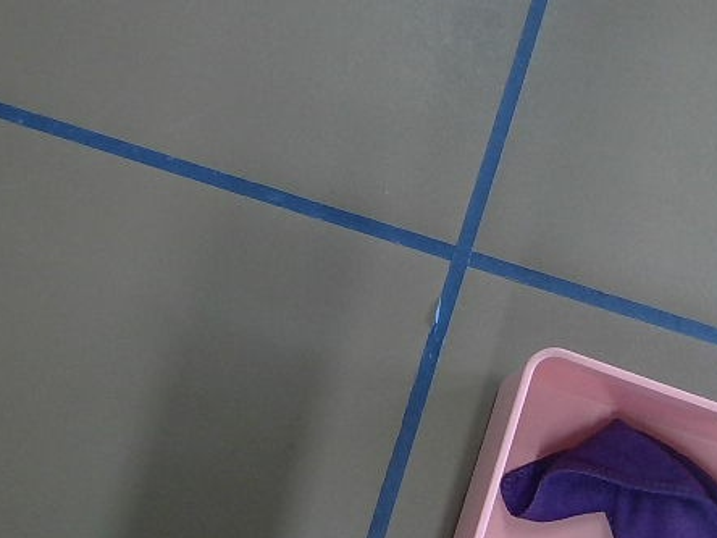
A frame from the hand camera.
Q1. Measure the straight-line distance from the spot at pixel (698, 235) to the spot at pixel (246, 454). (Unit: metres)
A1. 0.305

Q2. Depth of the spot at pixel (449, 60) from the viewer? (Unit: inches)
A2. 18.6

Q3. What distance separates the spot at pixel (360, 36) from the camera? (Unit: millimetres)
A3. 476

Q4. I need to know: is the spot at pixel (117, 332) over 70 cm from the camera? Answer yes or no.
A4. No.

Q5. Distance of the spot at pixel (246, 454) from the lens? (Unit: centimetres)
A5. 44.0

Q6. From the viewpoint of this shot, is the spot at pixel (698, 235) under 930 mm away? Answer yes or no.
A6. Yes.

